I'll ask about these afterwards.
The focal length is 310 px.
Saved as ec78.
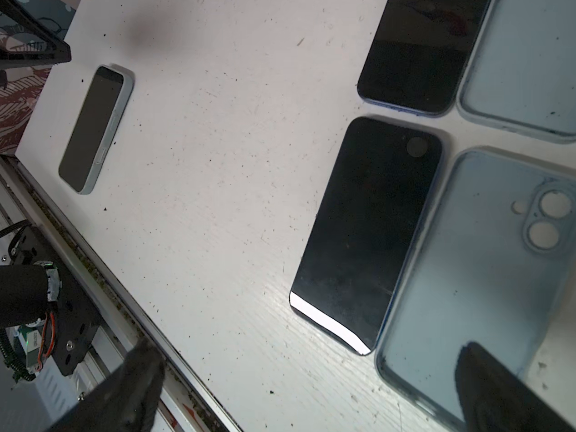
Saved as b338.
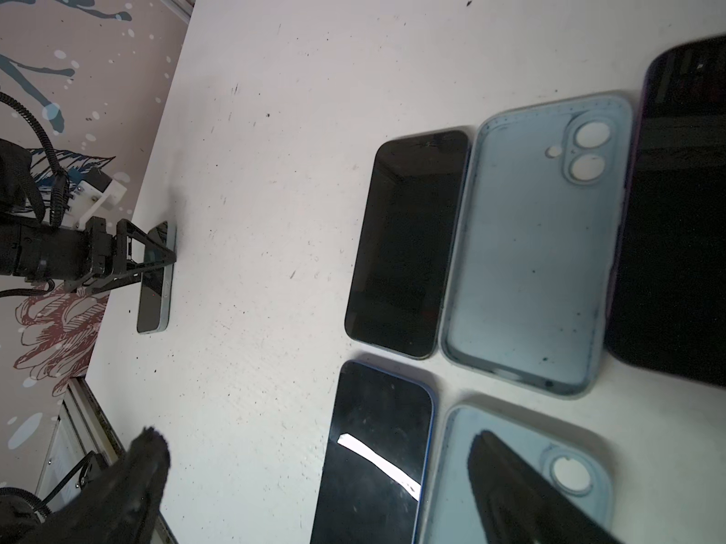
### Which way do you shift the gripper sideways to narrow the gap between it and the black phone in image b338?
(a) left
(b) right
b

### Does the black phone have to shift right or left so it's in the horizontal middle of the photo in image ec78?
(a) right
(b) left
b

